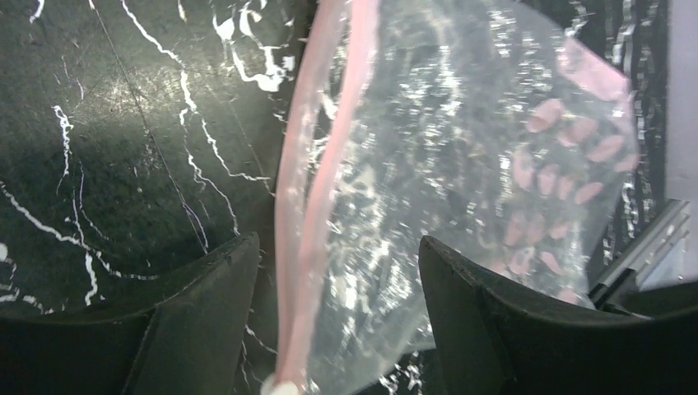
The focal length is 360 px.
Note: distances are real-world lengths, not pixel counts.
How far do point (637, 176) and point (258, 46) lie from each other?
503mm

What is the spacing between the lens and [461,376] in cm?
9.7

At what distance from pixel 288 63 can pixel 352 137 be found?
0.183 ft

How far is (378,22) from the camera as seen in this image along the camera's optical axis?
0.694 ft

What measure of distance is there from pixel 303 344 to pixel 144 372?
0.416ft

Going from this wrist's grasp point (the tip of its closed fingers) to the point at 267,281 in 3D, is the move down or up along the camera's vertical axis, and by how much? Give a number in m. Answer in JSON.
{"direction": "down", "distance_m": 0.027}

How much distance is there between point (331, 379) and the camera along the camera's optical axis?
0.759ft

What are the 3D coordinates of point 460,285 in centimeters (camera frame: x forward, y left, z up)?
(9.7, -3.2, -2.3)

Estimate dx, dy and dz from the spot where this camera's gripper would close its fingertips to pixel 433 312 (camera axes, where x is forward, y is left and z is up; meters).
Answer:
(-0.022, -0.035, -0.022)

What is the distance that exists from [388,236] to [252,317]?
10.0 centimetres

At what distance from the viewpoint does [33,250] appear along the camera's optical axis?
5.54 inches

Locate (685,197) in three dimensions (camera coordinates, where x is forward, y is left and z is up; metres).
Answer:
(0.548, -0.534, 0.006)

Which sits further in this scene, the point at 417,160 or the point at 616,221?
the point at 616,221

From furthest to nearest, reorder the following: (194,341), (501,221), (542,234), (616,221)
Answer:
(616,221)
(542,234)
(501,221)
(194,341)

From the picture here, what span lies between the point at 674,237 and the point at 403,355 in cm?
56.4

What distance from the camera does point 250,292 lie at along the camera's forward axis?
0.458 ft

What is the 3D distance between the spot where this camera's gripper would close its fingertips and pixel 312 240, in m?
0.056

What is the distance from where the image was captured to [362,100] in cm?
21.4

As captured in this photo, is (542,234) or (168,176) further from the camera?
(542,234)

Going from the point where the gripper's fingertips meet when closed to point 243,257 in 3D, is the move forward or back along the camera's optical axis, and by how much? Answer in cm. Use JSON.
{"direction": "back", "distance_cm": 2.3}

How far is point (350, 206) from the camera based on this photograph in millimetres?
219

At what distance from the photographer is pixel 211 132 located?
171 mm

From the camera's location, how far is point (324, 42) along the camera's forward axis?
0.195m

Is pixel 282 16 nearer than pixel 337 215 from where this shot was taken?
Yes

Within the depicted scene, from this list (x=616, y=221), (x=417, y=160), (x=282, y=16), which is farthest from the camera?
(x=616, y=221)

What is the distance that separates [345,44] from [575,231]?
0.333 metres

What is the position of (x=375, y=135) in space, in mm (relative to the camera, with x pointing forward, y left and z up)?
(222, -21, 41)
